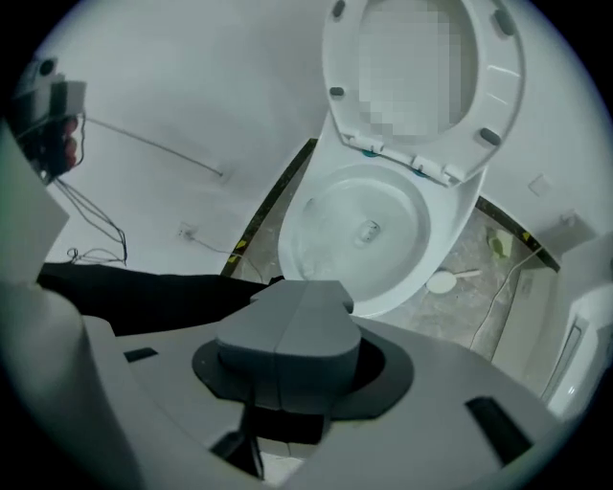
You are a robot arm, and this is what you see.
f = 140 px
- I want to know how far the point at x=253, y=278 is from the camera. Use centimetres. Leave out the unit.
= 86.0
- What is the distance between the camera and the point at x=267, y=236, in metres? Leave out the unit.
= 0.897
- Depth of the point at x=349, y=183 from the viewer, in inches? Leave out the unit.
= 16.4
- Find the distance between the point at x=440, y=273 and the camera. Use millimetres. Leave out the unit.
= 477
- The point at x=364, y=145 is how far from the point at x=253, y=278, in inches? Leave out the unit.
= 34.1
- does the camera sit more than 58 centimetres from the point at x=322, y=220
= No
